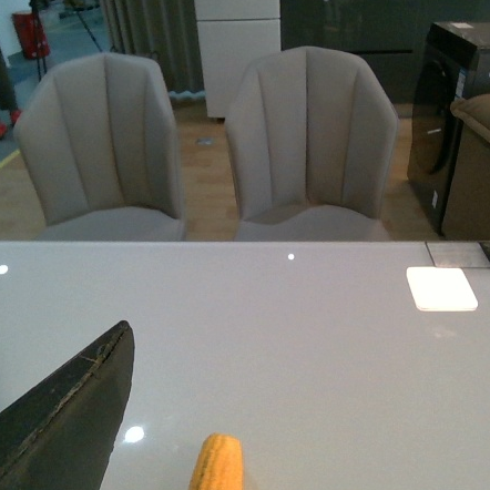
Input: does the tool need to go right to center on the corn
(A) No
(B) Yes
Output: A
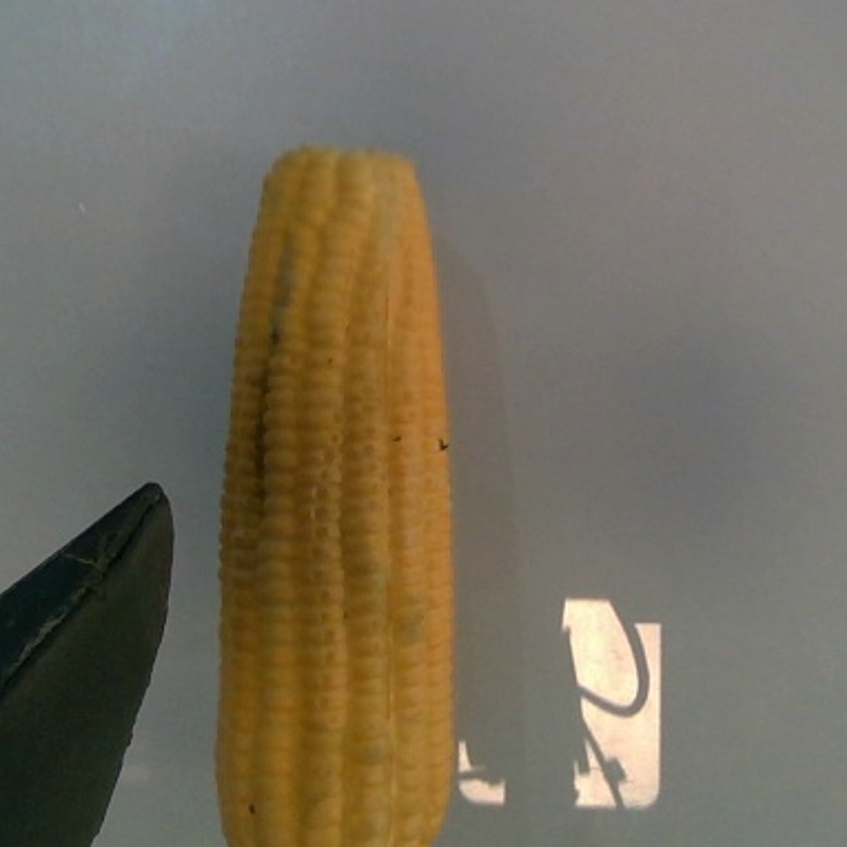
Input: does the tool need to go right to center on the corn at x=333, y=537
(A) No
(B) Yes
Output: A
